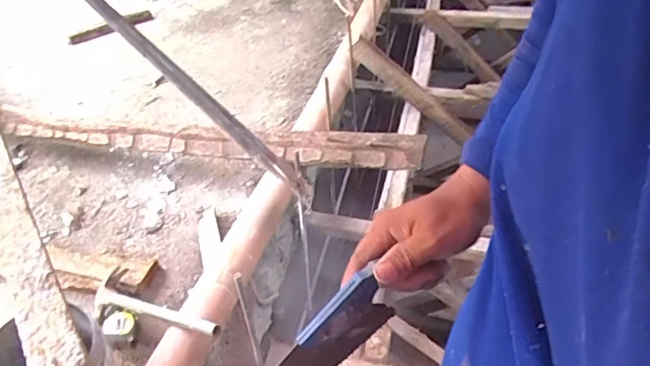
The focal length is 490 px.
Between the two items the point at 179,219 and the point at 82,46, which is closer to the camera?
the point at 179,219

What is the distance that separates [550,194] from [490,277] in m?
0.079

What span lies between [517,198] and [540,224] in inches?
1.01

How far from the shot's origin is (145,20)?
5.891 ft

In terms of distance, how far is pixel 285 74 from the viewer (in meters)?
1.583

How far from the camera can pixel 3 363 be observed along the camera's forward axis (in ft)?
2.219

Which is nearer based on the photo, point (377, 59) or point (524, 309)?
point (524, 309)

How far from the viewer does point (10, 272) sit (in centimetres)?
71.9

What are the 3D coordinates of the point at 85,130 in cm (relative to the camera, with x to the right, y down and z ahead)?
(-61.2, -13.3, 120.3)

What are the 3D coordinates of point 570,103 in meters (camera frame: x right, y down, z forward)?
(0.111, -0.036, 0.234)

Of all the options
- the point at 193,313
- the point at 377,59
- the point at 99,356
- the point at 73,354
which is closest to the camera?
the point at 73,354

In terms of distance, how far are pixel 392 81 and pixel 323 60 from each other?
27.4cm

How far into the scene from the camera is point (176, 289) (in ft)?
3.229

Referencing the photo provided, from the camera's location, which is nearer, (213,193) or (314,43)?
(213,193)

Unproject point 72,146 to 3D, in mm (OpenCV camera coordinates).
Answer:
(-665, -96, 1237)

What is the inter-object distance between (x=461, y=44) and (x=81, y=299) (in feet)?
5.455

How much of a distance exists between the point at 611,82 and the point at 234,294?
2.471 ft

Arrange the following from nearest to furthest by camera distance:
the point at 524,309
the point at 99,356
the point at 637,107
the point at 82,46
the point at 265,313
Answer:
the point at 637,107 < the point at 524,309 < the point at 99,356 < the point at 265,313 < the point at 82,46

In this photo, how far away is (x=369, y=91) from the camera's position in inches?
65.96

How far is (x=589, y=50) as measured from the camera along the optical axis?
0.742ft

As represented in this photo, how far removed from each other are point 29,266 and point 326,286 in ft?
2.388

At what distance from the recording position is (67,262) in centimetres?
97.8

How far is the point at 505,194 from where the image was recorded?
29.1 centimetres
